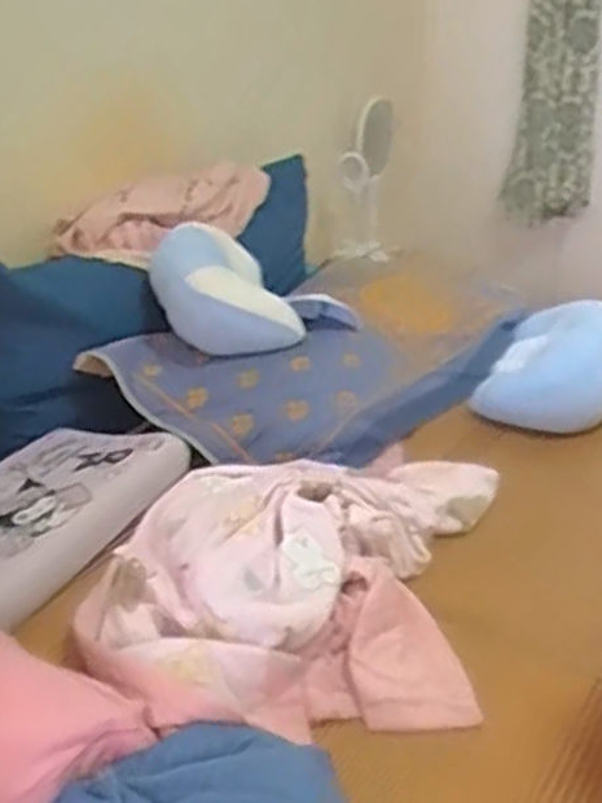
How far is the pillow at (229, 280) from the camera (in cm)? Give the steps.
Opposite edges: (179, 224), (276, 350)
Real size ≈ 25.7 cm
Size in the image = √((276 − 179)² + (350 − 224)²) = 159 px
Focal length ≈ 930 px
Distance = focal length × real size / size in the image = 930 × 25.7 / 159 = 150.3 cm
